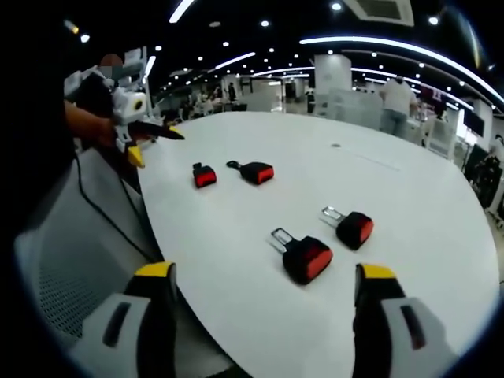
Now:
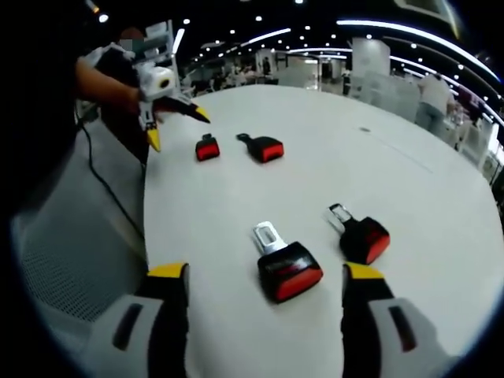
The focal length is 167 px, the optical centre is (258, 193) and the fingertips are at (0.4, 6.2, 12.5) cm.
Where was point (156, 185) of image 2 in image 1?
[161, 212]
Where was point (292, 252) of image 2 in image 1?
[308, 243]
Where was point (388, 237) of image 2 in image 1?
[371, 221]
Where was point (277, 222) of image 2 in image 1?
[285, 226]
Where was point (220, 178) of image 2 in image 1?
[223, 201]
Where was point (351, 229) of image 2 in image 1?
[342, 222]
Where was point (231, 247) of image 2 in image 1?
[253, 251]
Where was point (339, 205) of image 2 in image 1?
[329, 207]
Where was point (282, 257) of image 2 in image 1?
[302, 246]
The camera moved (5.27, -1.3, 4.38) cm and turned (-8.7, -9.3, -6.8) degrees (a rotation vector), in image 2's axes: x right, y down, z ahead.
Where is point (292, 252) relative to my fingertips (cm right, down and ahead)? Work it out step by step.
Same point in image 1: (308, 243)
Lens distortion: small
With the camera's turn undone = (308, 243) rotated by (8.7, 9.3, 6.8) degrees = (332, 226)
Parallax in x = 332 - 292 = 40 px
Pixels from centre = 332 - 258 = 74 px
Depth = (focal length · move right - pixels from centre · move ahead) / parallax = (167 · 5.27 - 74 · 4.38) / 40 = (880.09 - 324.12) / 40 = 555.97 / 40 = 13.9 cm
Right of the camera ≈ 3.0 cm
Down from the camera ≈ 5.3 cm
Offset = (right, down, depth) - fingertips = (3.0, 5.3, 13.9) - (0.4, 6.2, 12.5) = (2.6, -0.9, 1.4) cm
Between the fingers? maybe
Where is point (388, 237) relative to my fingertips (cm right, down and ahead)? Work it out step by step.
Same point in image 1: (371, 221)
Lens distortion: significant, but it mostly cancels in the depth
With the camera's turn undone = (371, 221) rotated by (8.7, 9.3, 6.8) degrees = (409, 214)
Parallax in y = 214 - 237 = -23 px
Pixels from centre = 214 - 193 = 21 px
Depth = (focal length · move down - pixels from centre · move ahead) / parallax = (167 · (-1.3) - 21 · 4.38) / (-23) = (-217.1 - 91.98) / (-23) = -309.08 / (-23) = 13.4 cm
Right of the camera ≈ 14.0 cm
Down from the camera ≈ 4.8 cm
Offset = (right, down, depth) - fingertips = (14.0, 4.8, 13.4) - (0.4, 6.2, 12.5) = (13.6, -1.4, 0.9) cm
Between the fingers? no
